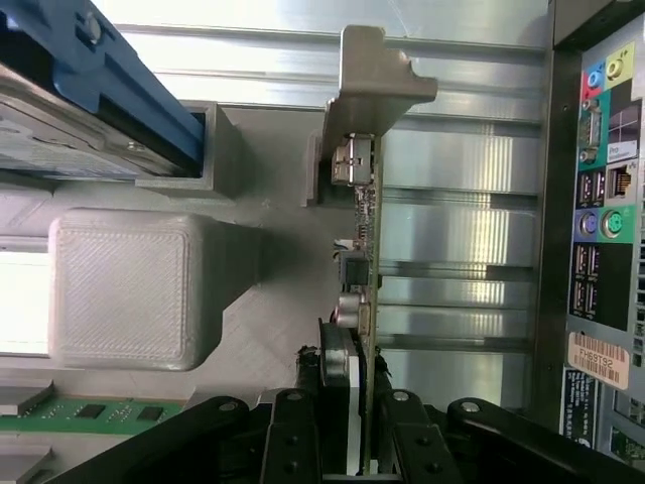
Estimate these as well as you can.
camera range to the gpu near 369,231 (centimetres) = 12.9
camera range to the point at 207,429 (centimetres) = 9.1
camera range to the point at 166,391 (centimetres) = 20.8
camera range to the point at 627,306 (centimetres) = 16.5
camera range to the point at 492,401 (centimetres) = 21.7
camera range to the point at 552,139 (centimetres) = 19.8
